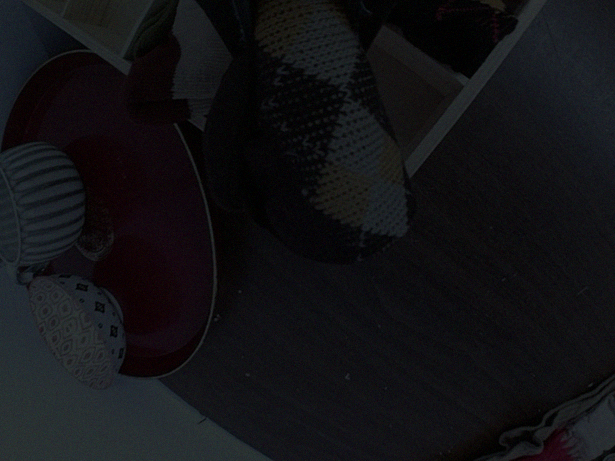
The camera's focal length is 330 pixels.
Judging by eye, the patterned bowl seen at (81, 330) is 245 millimeters from the camera.
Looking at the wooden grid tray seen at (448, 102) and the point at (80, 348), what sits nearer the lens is the wooden grid tray seen at (448, 102).
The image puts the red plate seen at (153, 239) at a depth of 239 millimeters.
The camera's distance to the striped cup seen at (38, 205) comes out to 182 millimeters.
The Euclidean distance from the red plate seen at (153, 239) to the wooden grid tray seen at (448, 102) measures 224 millimeters.
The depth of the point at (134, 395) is 286 millimeters.
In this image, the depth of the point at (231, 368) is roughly 262 millimeters.
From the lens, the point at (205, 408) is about 291 millimeters away.
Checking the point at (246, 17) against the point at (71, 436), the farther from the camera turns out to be the point at (71, 436).
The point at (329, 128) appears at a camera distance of 71 millimeters.
